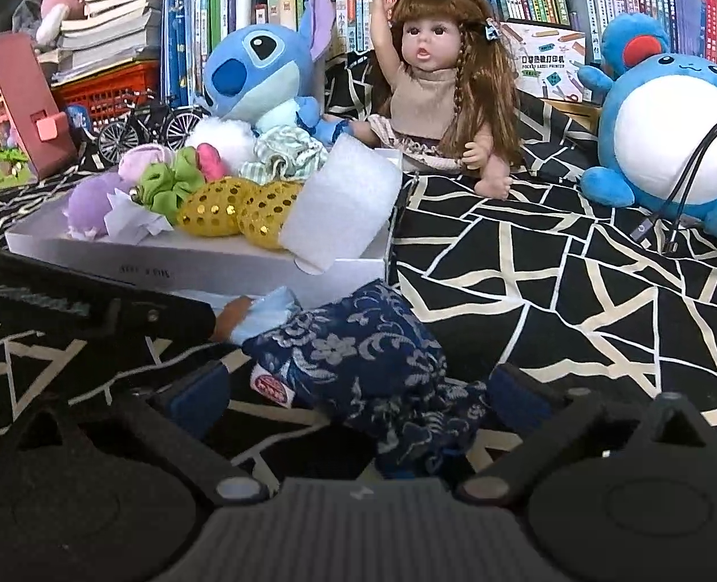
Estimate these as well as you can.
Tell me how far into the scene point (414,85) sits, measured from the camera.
427 mm.

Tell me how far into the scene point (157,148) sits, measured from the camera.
376 mm.

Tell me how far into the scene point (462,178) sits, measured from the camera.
442 mm.

